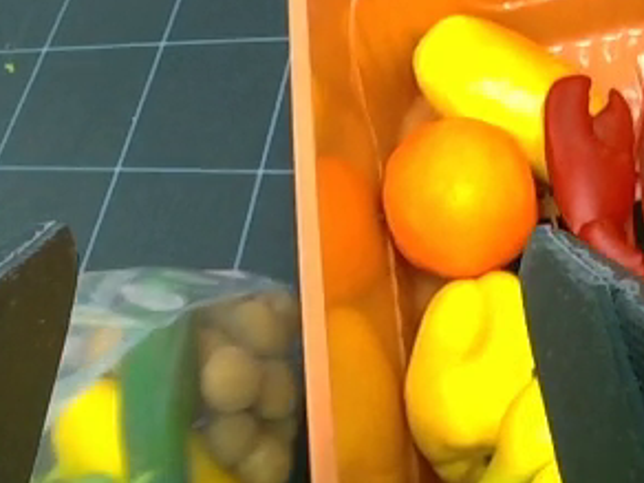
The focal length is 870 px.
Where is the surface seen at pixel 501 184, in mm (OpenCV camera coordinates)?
(79, -26, 381)

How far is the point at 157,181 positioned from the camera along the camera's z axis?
558 millimetres

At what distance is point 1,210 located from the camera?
58.5cm

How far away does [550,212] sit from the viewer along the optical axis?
418 mm

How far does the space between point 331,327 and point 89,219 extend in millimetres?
309

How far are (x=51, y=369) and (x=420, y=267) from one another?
28.0 centimetres

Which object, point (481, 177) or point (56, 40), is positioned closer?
point (481, 177)

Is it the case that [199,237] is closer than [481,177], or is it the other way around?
[481,177]

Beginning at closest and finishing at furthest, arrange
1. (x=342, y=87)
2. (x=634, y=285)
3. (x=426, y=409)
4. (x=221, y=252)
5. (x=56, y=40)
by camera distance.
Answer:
(x=634, y=285), (x=426, y=409), (x=342, y=87), (x=221, y=252), (x=56, y=40)

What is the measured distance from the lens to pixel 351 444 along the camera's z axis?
11.35 inches

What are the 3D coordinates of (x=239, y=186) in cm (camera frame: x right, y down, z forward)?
(-5.2, -3.5, 53.9)

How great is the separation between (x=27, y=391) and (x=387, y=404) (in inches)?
8.97

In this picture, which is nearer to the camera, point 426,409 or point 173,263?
point 426,409

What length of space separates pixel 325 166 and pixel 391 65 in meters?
0.138

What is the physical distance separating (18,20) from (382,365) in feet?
1.579

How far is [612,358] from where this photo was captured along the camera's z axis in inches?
4.36

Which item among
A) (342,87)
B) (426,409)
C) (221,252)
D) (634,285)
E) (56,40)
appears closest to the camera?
(634,285)

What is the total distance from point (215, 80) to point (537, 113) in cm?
25.5

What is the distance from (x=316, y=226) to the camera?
0.309 meters

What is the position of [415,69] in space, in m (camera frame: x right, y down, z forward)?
(0.050, -0.092, 0.453)

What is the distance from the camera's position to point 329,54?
37.5 cm

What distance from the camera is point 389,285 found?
1.287 feet

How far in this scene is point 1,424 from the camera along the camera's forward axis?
11.9 centimetres
